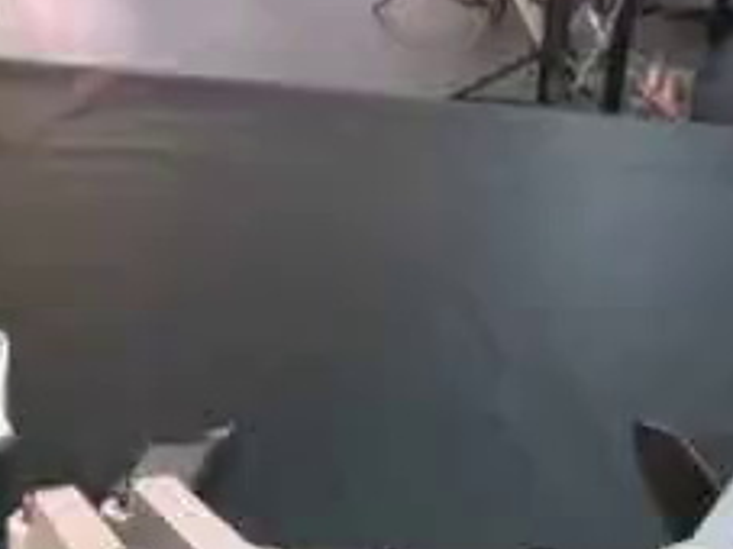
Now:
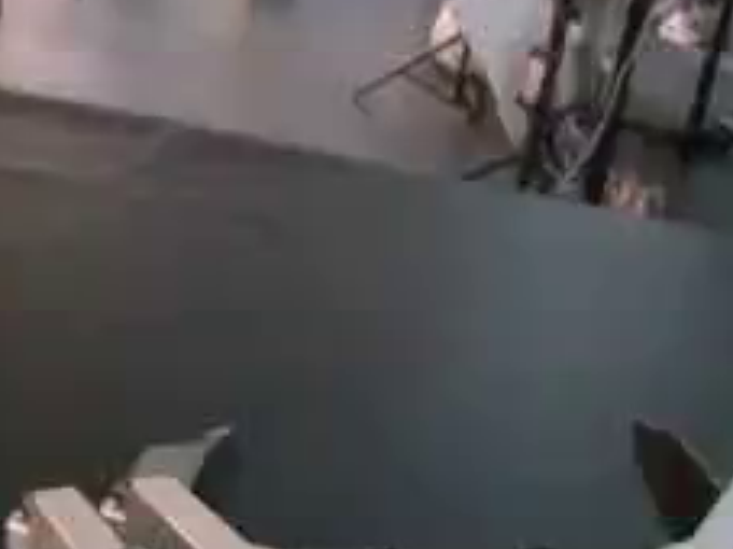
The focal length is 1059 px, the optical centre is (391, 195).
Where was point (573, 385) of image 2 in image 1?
[476, 296]
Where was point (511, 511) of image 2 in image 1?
[388, 431]
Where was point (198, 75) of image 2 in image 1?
[216, 5]
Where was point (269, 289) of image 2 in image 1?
[176, 227]
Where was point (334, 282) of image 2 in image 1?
[243, 214]
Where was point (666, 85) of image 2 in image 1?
out of view
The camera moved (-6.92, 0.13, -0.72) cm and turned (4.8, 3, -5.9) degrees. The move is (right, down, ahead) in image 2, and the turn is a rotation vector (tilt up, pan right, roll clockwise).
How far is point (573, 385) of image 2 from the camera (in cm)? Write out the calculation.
Match in image 1: (476, 296)
Lens distortion: small
With the camera's turn undone = (476, 296) rotated by (-4.8, -3, 5.9) degrees = (406, 391)
Parallax in x = 406 − 573 = -167 px
Pixels from centre = 406 − 391 = 15 px
Depth = (focal length × move right − pixels from centre × move ahead) / parallax = (1059 × (-6.92) − 15 × (-0.72)) / (-167) = (-7328.28 − (-10.8)) / (-167) = -7317.48 / (-167) = 43.8 cm
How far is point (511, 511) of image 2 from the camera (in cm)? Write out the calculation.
Match in image 1: (388, 431)
Lens distortion: small
With the camera's turn undone = (388, 431) rotated by (-4.8, -3, 5.9) degrees = (302, 522)
Parallax in x = 302 − 511 = -209 px
Pixels from centre = 302 − 391 = -89 px
Depth = (focal length × move right − pixels from centre × move ahead) / parallax = (1059 × (-6.92) − (-89) × (-0.72)) / (-209) = (-7328.28 − 64.08) / (-209) = -7392.36 / (-209) = 35.4 cm
